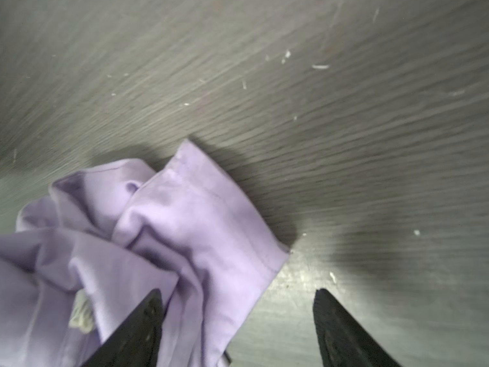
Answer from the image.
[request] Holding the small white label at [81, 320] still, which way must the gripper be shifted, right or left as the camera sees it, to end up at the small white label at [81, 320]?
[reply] left
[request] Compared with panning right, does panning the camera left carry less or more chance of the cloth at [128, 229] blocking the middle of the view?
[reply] more
